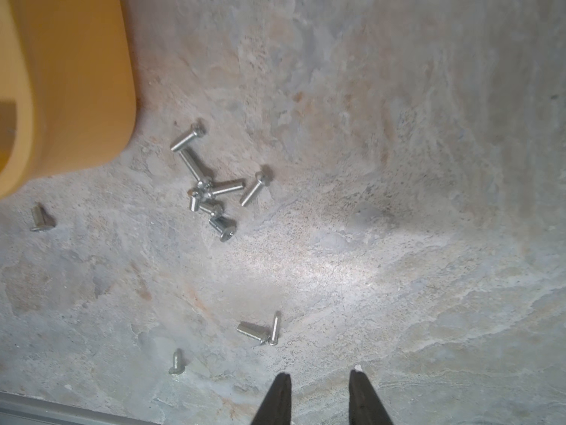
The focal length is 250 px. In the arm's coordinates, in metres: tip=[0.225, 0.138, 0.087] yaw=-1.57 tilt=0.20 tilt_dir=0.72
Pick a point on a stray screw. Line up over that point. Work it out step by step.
Stray screw: at (196, 130)
Spot straight below the gripper: (338, 281)
Offset right in the image ≈ -0.083 m
Offset up in the image ≈ 0.088 m
Image right, in the arm's axes = (cos(yaw), sin(yaw)) = (cos(-1.57), sin(-1.57)) = (0.001, -1.000)
Image up, in the arm's axes = (-sin(yaw), cos(yaw)) = (1.000, 0.001)
Move = offset right × image right + offset up × image up = -0.083 × (0.001, -1.000) + 0.088 × (1.000, 0.001) = (0.088, 0.083) m
Target = tip + move = (0.225, 0.138) + (0.088, 0.083) = (0.313, 0.221) m
Length of the move = √(0.088² + 0.083²) = 0.121 m
Lined up before moving (within 0.02 m)? 0.121 ≥ 0.02, so no
